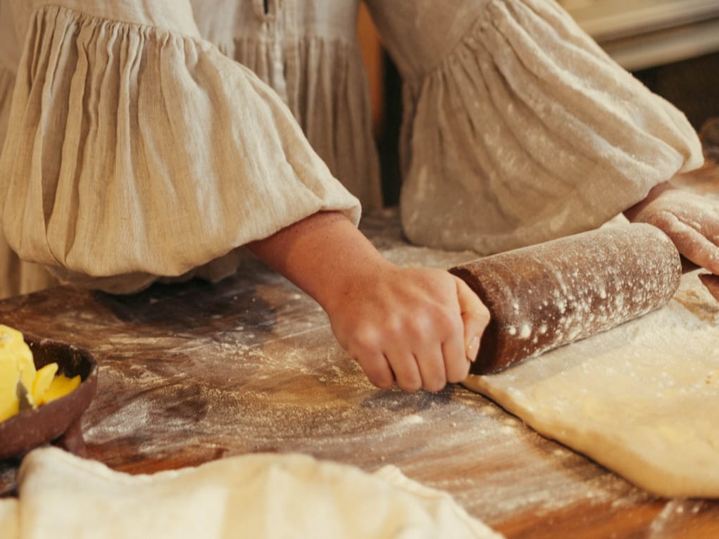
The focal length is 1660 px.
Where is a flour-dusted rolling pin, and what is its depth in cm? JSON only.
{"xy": [569, 289], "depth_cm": 153.1}
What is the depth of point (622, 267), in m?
1.563
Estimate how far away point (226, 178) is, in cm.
154.6
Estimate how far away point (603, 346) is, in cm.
156.9
